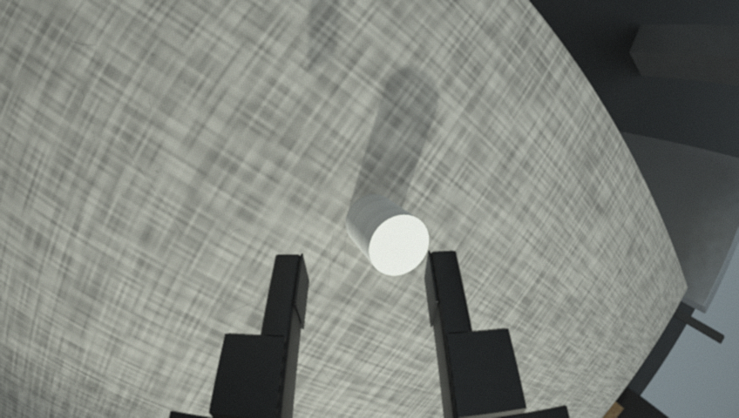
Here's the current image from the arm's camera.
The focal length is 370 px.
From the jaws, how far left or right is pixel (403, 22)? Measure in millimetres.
It comes to 20 millimetres to the right.
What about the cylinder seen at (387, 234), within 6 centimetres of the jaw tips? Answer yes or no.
yes
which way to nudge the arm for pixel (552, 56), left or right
For pixel (552, 56), it's right.
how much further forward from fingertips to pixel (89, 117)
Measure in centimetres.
It's 4.4 centimetres.
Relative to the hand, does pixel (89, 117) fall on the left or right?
Left.
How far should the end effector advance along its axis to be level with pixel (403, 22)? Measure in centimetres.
About 10.7 centimetres, forward only.
